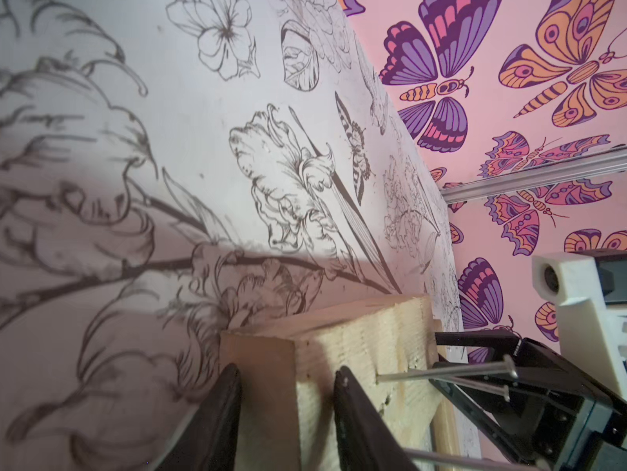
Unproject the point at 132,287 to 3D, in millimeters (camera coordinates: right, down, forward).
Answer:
(-59, 16, 81)

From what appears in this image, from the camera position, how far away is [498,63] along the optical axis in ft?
1.34

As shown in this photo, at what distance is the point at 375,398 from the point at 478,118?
0.55m

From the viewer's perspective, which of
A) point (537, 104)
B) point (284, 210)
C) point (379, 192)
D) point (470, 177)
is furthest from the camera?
point (470, 177)

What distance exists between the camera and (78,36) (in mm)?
76

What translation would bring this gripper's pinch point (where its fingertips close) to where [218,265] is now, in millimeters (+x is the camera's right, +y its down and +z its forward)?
(-32, -37, 13)

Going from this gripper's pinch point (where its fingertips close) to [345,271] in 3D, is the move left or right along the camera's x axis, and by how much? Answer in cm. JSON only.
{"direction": "right", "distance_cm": 3.2}

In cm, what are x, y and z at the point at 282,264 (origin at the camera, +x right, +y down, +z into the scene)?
(-1.8, 1.5, 14.5)

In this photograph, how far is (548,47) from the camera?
0.39 m

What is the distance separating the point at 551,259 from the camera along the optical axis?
0.21 meters

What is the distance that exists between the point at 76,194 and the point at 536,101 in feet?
2.11

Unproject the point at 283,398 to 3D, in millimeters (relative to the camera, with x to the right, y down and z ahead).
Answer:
(-10, 47, 82)

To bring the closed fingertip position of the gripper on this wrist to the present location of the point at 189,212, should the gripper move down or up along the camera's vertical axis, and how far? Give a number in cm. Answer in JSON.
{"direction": "up", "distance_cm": 5.7}

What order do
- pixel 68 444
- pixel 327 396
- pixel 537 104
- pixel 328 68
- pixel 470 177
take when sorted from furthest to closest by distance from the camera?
pixel 470 177 → pixel 537 104 → pixel 328 68 → pixel 327 396 → pixel 68 444

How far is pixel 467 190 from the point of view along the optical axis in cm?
75.8

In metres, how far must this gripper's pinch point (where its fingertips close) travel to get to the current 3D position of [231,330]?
0.03

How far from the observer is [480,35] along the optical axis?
0.37 meters

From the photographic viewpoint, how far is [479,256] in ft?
2.42

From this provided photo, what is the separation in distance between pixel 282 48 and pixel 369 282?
185 mm

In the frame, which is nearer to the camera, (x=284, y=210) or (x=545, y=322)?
(x=284, y=210)

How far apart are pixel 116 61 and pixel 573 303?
29.2 cm

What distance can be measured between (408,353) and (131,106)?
18.4 centimetres

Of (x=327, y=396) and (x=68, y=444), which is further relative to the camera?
(x=327, y=396)

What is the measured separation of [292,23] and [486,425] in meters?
0.30

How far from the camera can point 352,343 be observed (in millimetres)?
113

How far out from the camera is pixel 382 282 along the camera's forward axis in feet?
0.89

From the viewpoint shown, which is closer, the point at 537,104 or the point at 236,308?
the point at 236,308
